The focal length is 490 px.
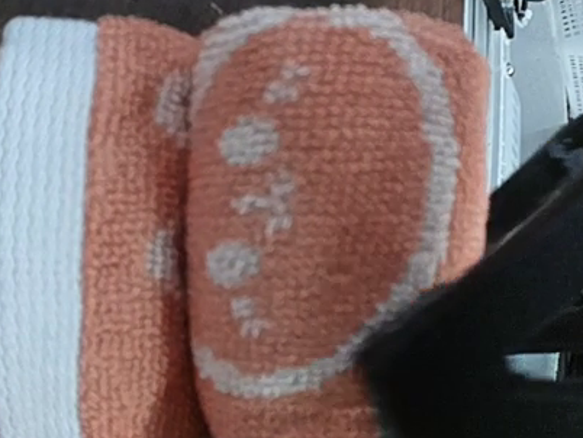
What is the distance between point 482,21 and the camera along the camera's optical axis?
0.874ft

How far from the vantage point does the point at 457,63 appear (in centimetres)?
5.5

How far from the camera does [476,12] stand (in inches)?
10.11

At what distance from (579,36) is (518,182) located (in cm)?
63.6

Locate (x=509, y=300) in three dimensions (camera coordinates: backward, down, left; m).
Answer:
(-0.049, 0.009, -0.024)

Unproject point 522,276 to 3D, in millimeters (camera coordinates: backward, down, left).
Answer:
(-48, 6, -25)

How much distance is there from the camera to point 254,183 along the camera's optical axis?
5.4 cm

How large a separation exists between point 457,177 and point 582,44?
694mm

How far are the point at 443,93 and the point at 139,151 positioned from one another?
0.120 ft

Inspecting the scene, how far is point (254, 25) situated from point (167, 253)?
0.03 meters

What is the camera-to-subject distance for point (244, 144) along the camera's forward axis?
5.4 centimetres

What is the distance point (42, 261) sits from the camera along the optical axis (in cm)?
5.1

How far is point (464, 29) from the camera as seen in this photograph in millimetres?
236

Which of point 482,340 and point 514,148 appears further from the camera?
point 514,148

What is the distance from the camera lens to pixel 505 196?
111 mm

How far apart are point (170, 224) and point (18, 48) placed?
0.03 m

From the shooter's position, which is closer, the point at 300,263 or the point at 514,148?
the point at 300,263

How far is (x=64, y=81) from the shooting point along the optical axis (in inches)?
2.04

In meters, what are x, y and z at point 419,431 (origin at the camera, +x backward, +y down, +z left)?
(-0.052, 0.025, -0.015)
